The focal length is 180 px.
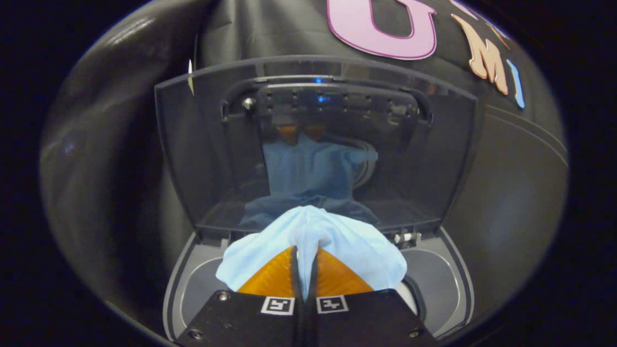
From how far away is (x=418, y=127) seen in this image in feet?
0.494

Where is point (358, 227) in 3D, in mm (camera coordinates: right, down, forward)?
(43, 53, 144)

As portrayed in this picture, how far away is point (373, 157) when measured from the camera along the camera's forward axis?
0.167 m

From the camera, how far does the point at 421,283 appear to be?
0.170 m

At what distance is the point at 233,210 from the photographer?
0.183 m

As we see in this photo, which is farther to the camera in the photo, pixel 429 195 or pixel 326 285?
pixel 429 195

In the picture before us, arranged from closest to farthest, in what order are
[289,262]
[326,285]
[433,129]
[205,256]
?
[326,285] < [289,262] < [433,129] < [205,256]

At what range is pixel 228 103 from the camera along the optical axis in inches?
5.08

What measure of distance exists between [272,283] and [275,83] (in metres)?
0.157

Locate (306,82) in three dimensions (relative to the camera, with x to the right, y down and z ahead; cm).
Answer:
(-0.2, -8.3, 12.7)

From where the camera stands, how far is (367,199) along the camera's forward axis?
0.191 meters

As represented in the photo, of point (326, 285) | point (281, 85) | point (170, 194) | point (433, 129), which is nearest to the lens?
point (326, 285)

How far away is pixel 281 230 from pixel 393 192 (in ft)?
0.422

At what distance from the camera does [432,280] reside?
154 mm

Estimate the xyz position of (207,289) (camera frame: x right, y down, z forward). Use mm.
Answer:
(-123, 159, 148)

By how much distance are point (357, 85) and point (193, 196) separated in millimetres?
203

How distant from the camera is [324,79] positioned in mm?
127

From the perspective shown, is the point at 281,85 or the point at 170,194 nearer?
the point at 281,85

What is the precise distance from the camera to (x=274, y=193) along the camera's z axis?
179mm

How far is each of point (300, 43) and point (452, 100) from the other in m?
0.328

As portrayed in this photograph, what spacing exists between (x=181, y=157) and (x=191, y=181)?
31 mm

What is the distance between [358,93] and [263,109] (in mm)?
81

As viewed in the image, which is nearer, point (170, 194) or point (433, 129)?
point (433, 129)
